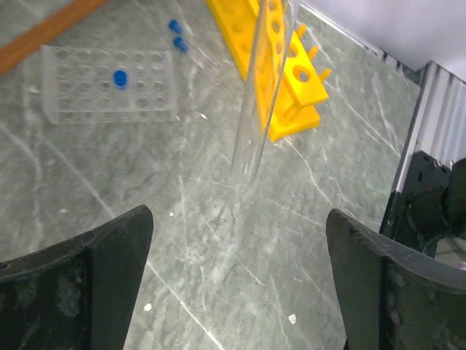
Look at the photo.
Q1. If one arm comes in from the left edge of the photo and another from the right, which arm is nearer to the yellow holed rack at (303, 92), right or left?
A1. right

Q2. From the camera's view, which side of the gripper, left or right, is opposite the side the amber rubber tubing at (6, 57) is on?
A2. right

